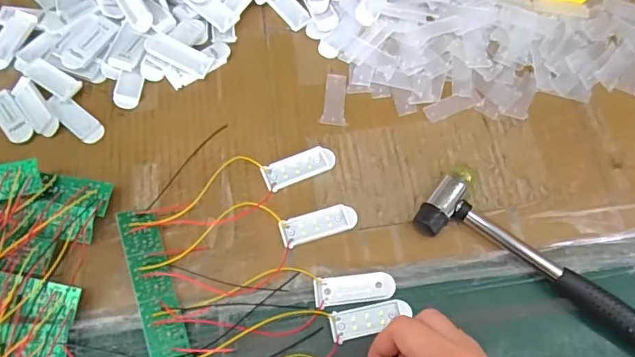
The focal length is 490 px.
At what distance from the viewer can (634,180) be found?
37.1 centimetres

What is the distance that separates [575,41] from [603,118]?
73mm

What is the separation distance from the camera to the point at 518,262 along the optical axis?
35.5 cm

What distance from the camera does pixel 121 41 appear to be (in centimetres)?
43.0

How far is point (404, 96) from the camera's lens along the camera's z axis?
40.6 centimetres

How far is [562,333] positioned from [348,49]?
0.281 metres

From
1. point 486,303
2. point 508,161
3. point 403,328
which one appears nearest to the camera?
point 403,328

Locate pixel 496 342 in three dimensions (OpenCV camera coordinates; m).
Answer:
(0.127, 0.117, 0.335)

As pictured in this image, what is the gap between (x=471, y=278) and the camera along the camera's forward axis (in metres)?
0.355

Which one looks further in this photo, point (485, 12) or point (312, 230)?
point (485, 12)

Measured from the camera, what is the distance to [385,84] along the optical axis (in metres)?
0.412

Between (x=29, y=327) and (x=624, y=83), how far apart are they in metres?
0.494

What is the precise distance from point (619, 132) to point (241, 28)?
1.101ft

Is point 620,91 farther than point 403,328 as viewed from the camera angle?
Yes

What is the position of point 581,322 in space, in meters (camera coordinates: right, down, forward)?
(0.189, 0.103, 0.335)

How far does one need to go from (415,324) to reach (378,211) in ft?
0.340

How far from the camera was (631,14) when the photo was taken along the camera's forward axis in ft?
1.395

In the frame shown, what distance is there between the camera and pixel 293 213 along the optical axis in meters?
0.373

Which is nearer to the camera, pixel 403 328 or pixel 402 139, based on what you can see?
pixel 403 328

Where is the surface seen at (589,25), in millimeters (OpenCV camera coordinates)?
(237, -133, 417)

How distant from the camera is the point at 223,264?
14.31 inches

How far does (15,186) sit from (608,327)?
43.0cm

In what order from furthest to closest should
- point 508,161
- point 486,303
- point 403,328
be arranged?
1. point 508,161
2. point 486,303
3. point 403,328
